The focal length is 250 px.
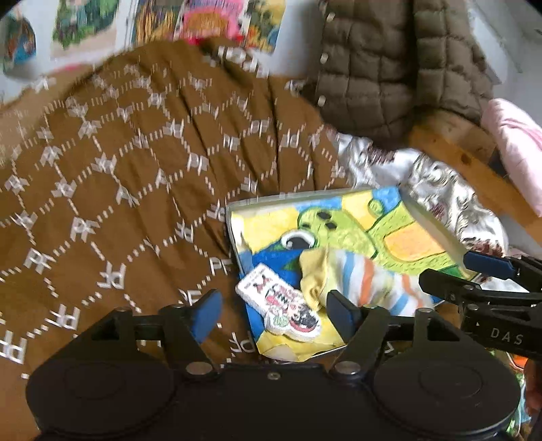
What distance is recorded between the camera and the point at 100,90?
317 millimetres

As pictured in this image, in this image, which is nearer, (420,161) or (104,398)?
(104,398)

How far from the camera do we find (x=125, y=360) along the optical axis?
0.055m

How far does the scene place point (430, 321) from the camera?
0.080m

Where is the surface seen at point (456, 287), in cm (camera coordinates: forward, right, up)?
(15.3, 13.6, -4.1)

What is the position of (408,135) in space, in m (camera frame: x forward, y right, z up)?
(0.558, 0.346, 0.256)

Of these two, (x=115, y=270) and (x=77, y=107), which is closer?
(x=115, y=270)

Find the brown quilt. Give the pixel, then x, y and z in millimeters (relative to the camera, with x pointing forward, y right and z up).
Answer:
(135, 163), at (293, -187, 95)

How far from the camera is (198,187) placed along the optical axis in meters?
0.342

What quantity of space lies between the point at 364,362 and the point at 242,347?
0.204 meters

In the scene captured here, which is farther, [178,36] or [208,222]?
[178,36]

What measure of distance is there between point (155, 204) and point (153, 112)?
0.165m

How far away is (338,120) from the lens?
61.8cm

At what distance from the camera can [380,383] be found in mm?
50

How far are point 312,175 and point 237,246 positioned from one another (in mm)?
194

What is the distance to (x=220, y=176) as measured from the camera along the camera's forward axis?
1.202 ft

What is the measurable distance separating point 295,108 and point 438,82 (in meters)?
0.331

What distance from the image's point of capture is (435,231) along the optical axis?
1.262ft
